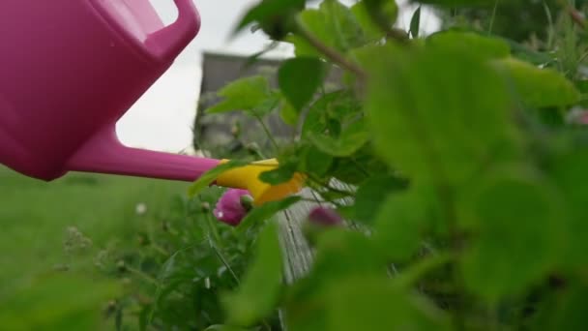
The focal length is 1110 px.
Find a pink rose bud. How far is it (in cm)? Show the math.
Position in the image: (232, 206)
Opposite edges: (220, 221), (246, 190)
Size in the image = √((246 − 220)² + (221 − 190)²) = 40 px
Actual size ≈ 3.7 cm
Depth = focal length × actual size / size in the image = 1110 × 3.7 / 40 = 102.7 cm
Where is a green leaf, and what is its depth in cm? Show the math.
Position in the image: (437, 112)
Opposite edges: (356, 54), (513, 157)
Size in the image = √((513 − 356)² + (157 − 54)²) = 188 px
Actual size ≈ 7.3 cm
Depth = focal length × actual size / size in the image = 1110 × 7.3 / 188 = 43.1 cm
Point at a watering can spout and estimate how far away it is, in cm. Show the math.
Position in the image: (175, 166)
Opposite edges: (76, 153), (301, 188)
Size in the image = √((301 − 76)² + (188 − 153)²) = 228 px
Actual size ≈ 21.4 cm
Depth = focal length × actual size / size in the image = 1110 × 21.4 / 228 = 104.2 cm
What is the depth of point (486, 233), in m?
0.438
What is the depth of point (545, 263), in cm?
43.3
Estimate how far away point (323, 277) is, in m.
0.451
